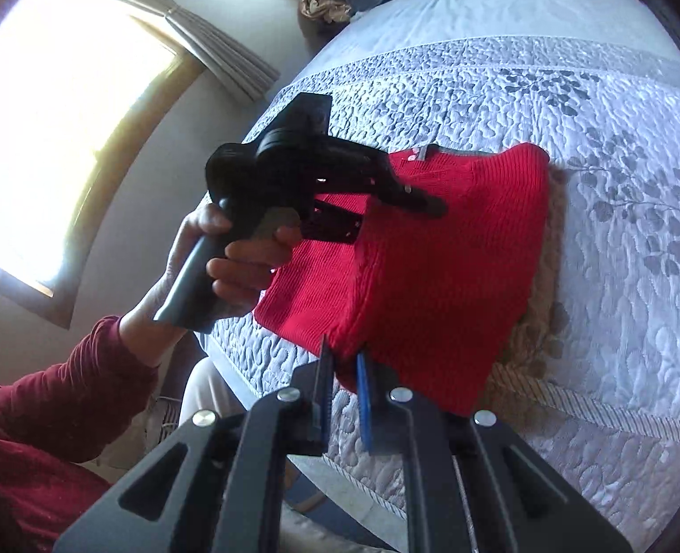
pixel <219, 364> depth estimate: 43.5cm
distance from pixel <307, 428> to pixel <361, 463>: 19.2cm
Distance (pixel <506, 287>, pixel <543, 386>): 9.2cm
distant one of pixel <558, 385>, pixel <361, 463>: Pixel <361, 463>
